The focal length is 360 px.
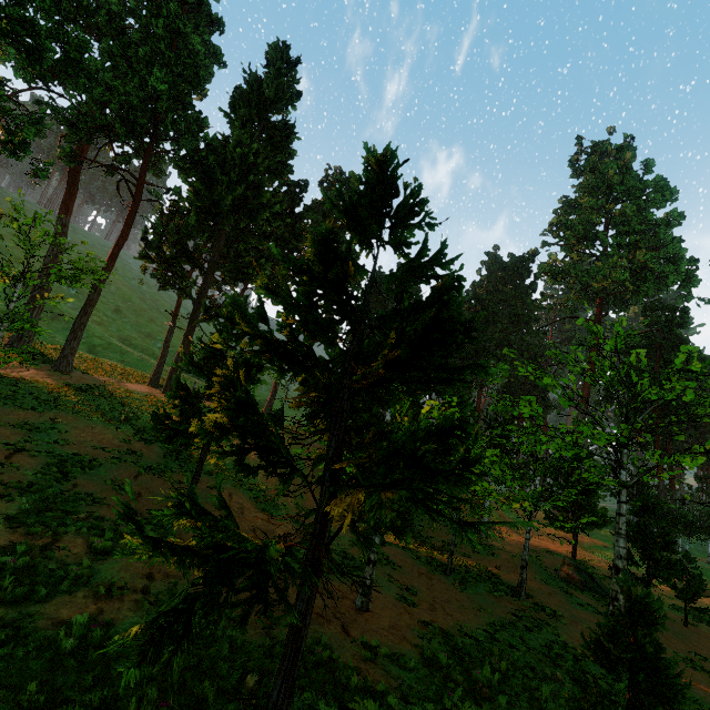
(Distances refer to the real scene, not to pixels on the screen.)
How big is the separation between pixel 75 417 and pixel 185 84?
83.9 ft

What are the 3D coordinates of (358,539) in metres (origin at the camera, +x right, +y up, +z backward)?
(0.06, -2.73, -5.24)

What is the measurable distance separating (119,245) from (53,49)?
35.8ft

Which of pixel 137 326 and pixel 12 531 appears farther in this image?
pixel 137 326

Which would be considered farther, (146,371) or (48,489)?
(146,371)

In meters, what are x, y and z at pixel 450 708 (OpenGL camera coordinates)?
(1.88, -6.91, -6.94)

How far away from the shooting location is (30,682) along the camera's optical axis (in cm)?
507

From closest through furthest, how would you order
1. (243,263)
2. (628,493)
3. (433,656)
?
(433,656)
(243,263)
(628,493)

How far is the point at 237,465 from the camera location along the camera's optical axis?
4793 mm

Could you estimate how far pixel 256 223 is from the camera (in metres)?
29.5

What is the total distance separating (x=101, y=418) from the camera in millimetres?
18859

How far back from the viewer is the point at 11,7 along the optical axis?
17.3 m

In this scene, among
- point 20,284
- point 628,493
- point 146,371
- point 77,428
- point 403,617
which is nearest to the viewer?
point 403,617

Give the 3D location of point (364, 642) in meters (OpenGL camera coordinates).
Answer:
(0.21, -6.51, -8.03)

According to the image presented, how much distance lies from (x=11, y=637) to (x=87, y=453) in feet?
38.1

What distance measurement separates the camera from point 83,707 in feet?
16.0

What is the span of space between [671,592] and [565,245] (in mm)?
43946

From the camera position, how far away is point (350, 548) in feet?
52.4

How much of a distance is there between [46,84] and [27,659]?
119ft

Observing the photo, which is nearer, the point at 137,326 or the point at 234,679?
the point at 234,679

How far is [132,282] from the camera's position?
6366cm

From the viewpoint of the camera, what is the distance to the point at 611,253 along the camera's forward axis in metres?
44.7

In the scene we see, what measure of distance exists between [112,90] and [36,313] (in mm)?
16025
